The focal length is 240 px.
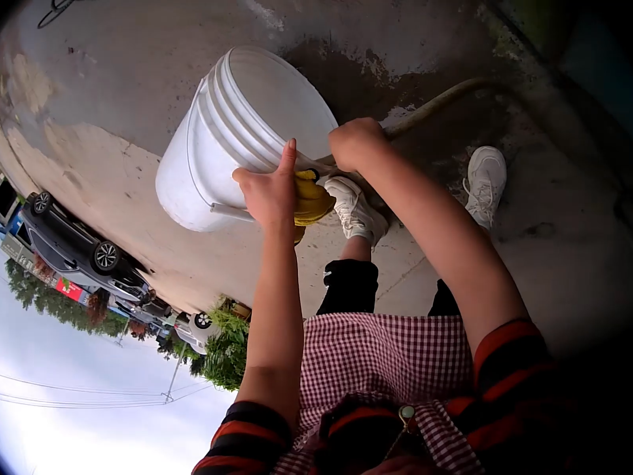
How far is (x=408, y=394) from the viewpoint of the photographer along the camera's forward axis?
11.89 inches

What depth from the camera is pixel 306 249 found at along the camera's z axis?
1.097 metres

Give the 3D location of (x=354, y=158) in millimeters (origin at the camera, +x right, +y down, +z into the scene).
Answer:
(43, -87, 258)

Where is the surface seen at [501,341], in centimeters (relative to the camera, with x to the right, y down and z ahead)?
(16.7, 9.0, 15.4)

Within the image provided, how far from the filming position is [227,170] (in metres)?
0.397

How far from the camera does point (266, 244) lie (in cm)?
30.5

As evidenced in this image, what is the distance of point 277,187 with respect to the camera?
312 millimetres

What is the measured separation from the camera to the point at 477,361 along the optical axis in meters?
0.171

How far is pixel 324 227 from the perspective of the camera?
92.9 centimetres

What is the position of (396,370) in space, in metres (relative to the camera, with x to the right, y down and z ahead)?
(0.130, 0.211, 0.331)

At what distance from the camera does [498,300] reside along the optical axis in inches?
6.73

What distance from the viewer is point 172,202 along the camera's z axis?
460 millimetres
